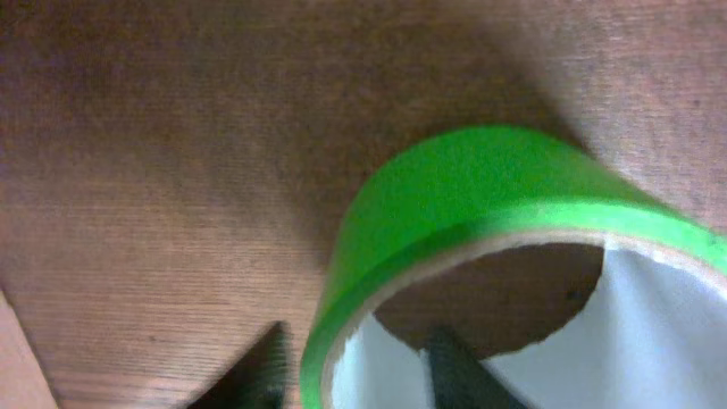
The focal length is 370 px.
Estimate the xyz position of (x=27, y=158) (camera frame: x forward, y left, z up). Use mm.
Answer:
(113, 103, 14)

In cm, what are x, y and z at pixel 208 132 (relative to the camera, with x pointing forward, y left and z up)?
(10.5, 4.3, 2.0)

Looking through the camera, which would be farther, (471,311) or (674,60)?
(471,311)

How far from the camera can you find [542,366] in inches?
4.76

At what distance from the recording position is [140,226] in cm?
12.0

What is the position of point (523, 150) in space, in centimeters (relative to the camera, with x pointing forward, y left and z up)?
(7.9, -3.5, 1.1)

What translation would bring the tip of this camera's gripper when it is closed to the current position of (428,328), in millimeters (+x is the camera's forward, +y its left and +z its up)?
(32, -24, -8)

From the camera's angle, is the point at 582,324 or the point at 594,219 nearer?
the point at 594,219

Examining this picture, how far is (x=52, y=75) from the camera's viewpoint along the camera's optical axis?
102mm

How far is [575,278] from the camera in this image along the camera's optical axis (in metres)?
0.114

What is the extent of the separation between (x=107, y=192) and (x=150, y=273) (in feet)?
0.101

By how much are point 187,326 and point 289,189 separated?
70mm

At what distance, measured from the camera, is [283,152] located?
10.6 centimetres

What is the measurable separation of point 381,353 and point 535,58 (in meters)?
0.098

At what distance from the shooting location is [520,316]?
0.121m

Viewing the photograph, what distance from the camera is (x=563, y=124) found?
0.316ft

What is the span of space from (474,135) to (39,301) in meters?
0.164

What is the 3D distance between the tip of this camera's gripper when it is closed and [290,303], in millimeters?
40

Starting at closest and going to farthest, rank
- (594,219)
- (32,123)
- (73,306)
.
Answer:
(594,219)
(32,123)
(73,306)

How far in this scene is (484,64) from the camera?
0.092 meters

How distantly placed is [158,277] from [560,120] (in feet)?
0.444

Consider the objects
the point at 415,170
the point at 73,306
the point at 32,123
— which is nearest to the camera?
the point at 415,170

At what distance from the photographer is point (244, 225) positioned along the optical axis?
116mm

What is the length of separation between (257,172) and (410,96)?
0.161ft

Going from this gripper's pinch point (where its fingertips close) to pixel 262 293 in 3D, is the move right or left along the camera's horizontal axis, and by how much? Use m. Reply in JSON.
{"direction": "left", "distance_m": 0.033}

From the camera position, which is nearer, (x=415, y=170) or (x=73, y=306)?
(x=415, y=170)

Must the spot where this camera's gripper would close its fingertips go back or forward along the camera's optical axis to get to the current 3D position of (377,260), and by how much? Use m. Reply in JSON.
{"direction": "back", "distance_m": 0.033}
